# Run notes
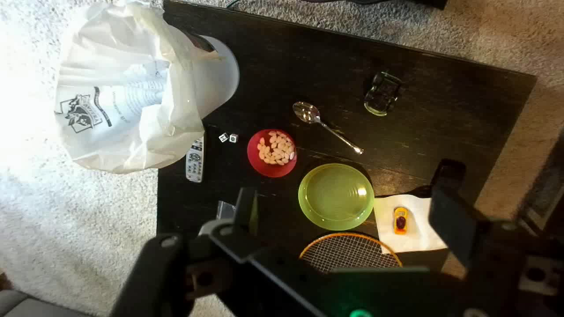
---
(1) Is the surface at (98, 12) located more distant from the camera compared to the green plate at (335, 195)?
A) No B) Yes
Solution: A)
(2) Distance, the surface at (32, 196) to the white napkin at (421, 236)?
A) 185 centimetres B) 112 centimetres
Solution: A)
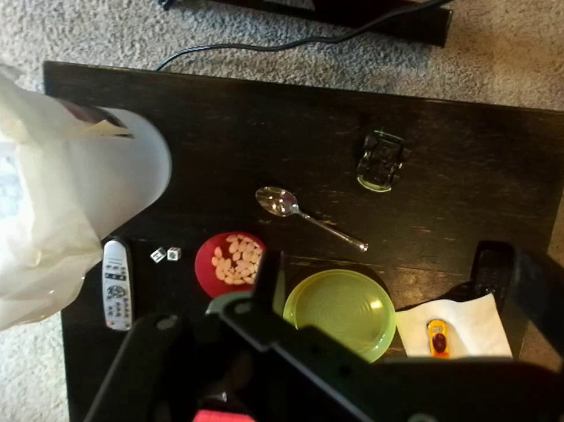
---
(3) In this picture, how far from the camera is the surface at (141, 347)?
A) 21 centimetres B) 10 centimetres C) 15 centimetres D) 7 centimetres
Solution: B)
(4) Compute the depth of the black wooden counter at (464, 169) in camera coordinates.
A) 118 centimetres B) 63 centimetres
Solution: B)
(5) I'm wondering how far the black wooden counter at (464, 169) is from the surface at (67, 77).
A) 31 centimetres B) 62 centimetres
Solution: B)
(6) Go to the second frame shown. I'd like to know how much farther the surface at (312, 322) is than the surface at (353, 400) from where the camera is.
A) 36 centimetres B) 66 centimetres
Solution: B)
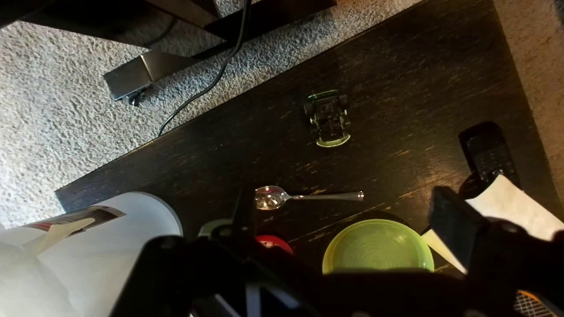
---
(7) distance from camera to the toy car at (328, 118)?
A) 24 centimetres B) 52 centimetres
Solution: B)
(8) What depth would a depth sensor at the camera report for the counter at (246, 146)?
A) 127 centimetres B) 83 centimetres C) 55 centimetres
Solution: C)
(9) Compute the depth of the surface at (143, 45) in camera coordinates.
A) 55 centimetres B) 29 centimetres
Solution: A)
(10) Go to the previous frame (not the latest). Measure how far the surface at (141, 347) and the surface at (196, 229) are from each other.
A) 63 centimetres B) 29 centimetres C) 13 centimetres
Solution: A)
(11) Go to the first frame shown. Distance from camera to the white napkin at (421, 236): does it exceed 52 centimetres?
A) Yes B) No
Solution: A)
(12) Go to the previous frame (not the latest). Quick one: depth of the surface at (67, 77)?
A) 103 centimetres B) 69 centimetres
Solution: B)
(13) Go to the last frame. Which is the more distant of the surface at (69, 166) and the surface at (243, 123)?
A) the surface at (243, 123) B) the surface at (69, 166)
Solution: B)
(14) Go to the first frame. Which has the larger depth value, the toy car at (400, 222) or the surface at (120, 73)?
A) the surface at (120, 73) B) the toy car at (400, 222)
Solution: B)
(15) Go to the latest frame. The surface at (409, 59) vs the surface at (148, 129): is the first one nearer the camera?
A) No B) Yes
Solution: B)
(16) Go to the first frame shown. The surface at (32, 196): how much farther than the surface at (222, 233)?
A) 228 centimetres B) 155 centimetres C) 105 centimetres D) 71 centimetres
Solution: B)
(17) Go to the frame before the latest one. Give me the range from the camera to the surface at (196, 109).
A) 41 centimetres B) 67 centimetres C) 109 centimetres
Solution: B)
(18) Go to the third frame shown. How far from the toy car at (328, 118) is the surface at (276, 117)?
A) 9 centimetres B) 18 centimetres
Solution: A)
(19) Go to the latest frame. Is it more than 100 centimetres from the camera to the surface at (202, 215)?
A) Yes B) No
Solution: B)
